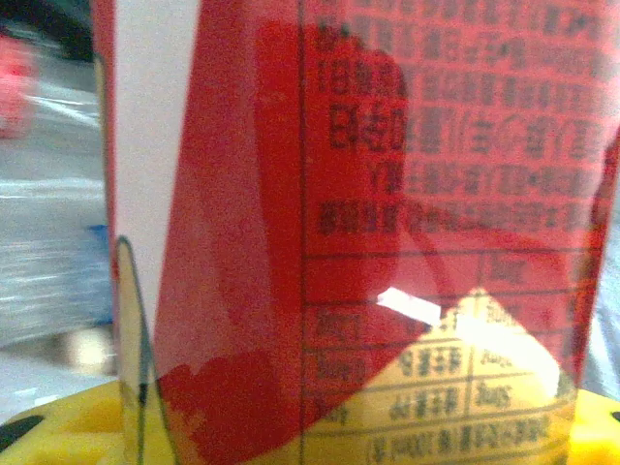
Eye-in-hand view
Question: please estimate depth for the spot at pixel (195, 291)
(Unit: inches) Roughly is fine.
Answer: That's 2 in.

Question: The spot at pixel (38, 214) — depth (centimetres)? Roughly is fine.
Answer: The spot at pixel (38, 214) sits about 26 cm away.

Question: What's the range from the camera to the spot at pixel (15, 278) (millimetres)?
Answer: It's roughly 239 mm from the lens.

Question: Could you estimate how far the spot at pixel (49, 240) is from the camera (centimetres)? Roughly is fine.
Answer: It's about 26 cm away.

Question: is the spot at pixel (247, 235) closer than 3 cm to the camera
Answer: Nope

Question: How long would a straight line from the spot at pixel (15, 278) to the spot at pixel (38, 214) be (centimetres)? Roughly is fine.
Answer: 5 cm or so.

